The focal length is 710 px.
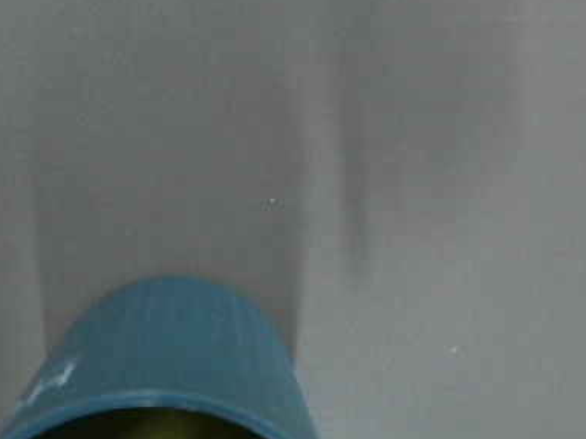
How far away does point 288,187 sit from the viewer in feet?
0.735

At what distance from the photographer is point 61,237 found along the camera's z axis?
21.9cm

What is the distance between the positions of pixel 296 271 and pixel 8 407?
101 mm

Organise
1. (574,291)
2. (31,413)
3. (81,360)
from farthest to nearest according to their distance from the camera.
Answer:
(574,291) > (81,360) > (31,413)

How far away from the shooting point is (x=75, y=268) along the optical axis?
0.221 m

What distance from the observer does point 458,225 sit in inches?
9.15

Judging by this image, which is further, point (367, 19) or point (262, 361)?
point (367, 19)

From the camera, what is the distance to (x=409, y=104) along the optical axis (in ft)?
0.734

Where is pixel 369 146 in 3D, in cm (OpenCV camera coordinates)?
(2.4, -2.3, 22.5)

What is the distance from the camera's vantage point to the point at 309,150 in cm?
22.3

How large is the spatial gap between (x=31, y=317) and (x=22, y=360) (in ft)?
0.047

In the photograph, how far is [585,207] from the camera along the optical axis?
9.28 inches

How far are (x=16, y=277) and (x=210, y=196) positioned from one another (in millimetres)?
66

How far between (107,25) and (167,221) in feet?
0.207

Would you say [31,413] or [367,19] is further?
[367,19]

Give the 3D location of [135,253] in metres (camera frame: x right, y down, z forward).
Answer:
(-0.050, 0.011, 0.222)

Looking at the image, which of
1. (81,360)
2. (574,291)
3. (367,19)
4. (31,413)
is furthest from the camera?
(574,291)

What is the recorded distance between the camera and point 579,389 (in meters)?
0.247

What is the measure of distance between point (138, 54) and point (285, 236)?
73 millimetres

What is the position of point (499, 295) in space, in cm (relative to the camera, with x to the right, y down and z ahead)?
(6.7, 2.5, 23.8)

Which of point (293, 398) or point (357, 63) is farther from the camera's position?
point (357, 63)

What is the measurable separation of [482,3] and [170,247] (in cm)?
12.5

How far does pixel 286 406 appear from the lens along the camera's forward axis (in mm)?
163
